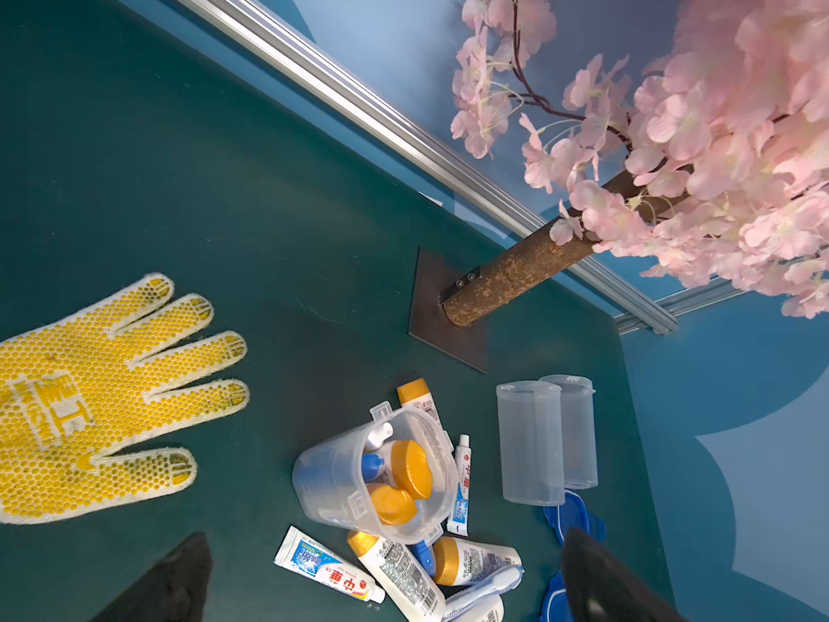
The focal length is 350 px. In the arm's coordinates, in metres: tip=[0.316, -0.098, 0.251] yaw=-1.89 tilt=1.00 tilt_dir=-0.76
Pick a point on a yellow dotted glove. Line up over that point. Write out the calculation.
Yellow dotted glove: at (7, 446)
Where the gripper would land: (220, 511)
Offset right in the picture ≈ -0.136 m
Offset up in the picture ≈ 0.038 m
Picture right, in the arm's axes = (cos(yaw), sin(yaw)) = (cos(-1.89), sin(-1.89)) = (-0.314, -0.949)
Picture up, in the arm's axes = (-sin(yaw), cos(yaw)) = (0.949, -0.314)
Move = offset right * picture right + offset up * picture up = -0.136 * (-0.314, -0.949) + 0.038 * (0.949, -0.314) = (0.079, 0.117) m
Target = tip + move = (0.316, -0.098) + (0.079, 0.117) = (0.395, 0.019) m
Distance to move = sqrt(0.079^2 + 0.117^2) = 0.141 m
Lined up before the move (within 0.02 m)? 0.141 >= 0.02, so no
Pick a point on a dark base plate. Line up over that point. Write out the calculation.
Dark base plate: at (460, 342)
Where the gripper would land: (220, 511)
Offset right in the picture ≈ 0.274 m
Offset up in the picture ≈ 0.193 m
Picture right, in the arm's axes = (cos(yaw), sin(yaw)) = (cos(-1.89), sin(-1.89)) = (-0.314, -0.949)
Picture up, in the arm's axes = (-sin(yaw), cos(yaw)) = (0.949, -0.314)
Move = offset right * picture right + offset up * picture up = 0.274 * (-0.314, -0.949) + 0.193 * (0.949, -0.314) = (0.097, -0.321) m
Target = tip + move = (0.316, -0.098) + (0.097, -0.321) = (0.413, -0.419) m
Distance to move = sqrt(0.097^2 + (-0.321)^2) = 0.335 m
Lined up before the move (within 0.02 m)? 0.335 >= 0.02, so no
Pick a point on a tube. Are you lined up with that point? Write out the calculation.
Tube: at (304, 555)
Where the gripper would land: (220, 511)
Offset right in the picture ≈ 0.072 m
Offset up in the picture ≈ -0.034 m
Picture right, in the arm's axes = (cos(yaw), sin(yaw)) = (cos(-1.89), sin(-1.89)) = (-0.314, -0.949)
Picture up, in the arm's axes = (-sin(yaw), cos(yaw)) = (0.949, -0.314)
Move = offset right * picture right + offset up * picture up = 0.072 * (-0.314, -0.949) + (-0.034) * (0.949, -0.314) = (-0.055, -0.058) m
Target = tip + move = (0.316, -0.098) + (-0.055, -0.058) = (0.261, -0.156) m
Distance to move = sqrt((-0.055)^2 + (-0.058)^2) = 0.080 m
Lined up (within 0.02 m)? 0.080 >= 0.02, so no
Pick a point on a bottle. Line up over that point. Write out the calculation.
Bottle: at (384, 555)
Where the gripper would land: (220, 511)
Offset right in the picture ≈ 0.141 m
Offset up in the picture ≈ -0.037 m
Picture right, in the arm's axes = (cos(yaw), sin(yaw)) = (cos(-1.89), sin(-1.89)) = (-0.314, -0.949)
Picture up, in the arm's axes = (-sin(yaw), cos(yaw)) = (0.949, -0.314)
Move = offset right * picture right + offset up * picture up = 0.141 * (-0.314, -0.949) + (-0.037) * (0.949, -0.314) = (-0.079, -0.122) m
Target = tip + move = (0.316, -0.098) + (-0.079, -0.122) = (0.237, -0.220) m
Distance to move = sqrt((-0.079)^2 + (-0.122)^2) = 0.145 m
Lined up before the move (within 0.02 m)? 0.145 >= 0.02, so no
